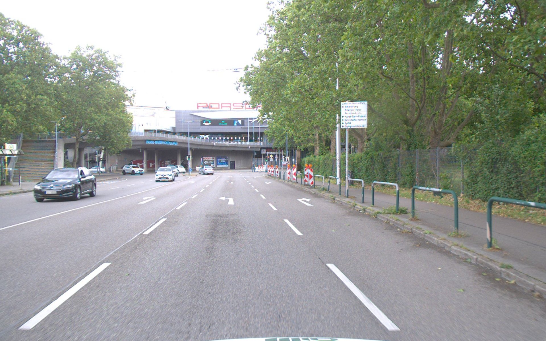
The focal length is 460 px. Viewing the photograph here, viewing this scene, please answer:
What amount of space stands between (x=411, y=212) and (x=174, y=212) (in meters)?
7.35

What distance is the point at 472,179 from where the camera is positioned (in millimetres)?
17182

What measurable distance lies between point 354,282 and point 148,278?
278cm

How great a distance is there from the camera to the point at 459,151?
61.0 feet

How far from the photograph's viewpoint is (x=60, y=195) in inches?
830

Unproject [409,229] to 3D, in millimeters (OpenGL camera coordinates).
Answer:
(3246, -1449, -11304)

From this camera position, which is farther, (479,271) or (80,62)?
(80,62)

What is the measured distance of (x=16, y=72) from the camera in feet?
149

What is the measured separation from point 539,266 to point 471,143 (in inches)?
461

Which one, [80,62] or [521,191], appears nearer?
[521,191]

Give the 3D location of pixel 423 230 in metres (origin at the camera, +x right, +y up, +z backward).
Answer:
(3.33, -1.38, -10.50)

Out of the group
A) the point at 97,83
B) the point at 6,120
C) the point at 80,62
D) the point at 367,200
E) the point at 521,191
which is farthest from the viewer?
the point at 97,83

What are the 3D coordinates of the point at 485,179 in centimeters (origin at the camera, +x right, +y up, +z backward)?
(729, -39, -1613)

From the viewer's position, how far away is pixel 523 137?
1397cm

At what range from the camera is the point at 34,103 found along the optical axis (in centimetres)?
4657

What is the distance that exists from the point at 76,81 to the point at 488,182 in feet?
174

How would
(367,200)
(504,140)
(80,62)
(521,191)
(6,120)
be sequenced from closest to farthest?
(521,191), (504,140), (367,200), (6,120), (80,62)

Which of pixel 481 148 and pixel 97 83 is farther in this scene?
pixel 97 83

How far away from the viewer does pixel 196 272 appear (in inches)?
257

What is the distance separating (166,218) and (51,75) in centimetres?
5171

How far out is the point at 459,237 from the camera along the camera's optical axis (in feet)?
30.6

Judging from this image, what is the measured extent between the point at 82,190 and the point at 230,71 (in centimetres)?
1539

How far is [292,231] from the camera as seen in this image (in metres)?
10.8
